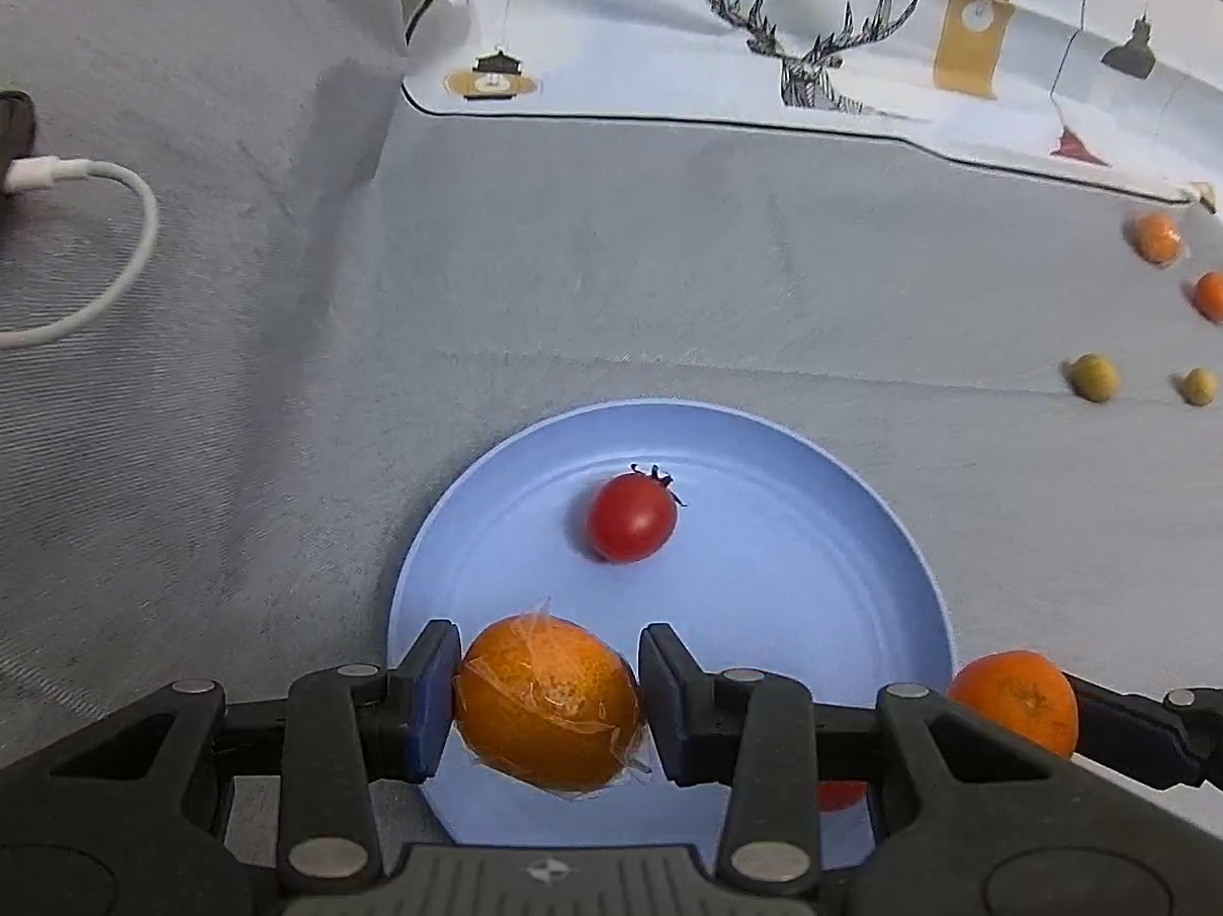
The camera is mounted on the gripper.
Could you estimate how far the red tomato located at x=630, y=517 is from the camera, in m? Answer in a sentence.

The red tomato located at x=630, y=517 is at a depth of 0.266 m.

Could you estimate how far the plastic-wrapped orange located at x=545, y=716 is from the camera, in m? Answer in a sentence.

The plastic-wrapped orange located at x=545, y=716 is at a depth of 0.122 m.

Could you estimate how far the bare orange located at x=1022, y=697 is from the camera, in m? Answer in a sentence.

The bare orange located at x=1022, y=697 is at a depth of 0.140 m.

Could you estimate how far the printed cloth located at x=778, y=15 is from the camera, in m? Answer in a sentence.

The printed cloth located at x=778, y=15 is at a depth of 0.496 m.

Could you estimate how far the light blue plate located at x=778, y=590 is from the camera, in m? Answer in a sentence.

The light blue plate located at x=778, y=590 is at a depth of 0.273 m.

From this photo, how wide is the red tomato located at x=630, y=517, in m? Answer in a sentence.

Edge to edge, the red tomato located at x=630, y=517 spans 0.037 m.

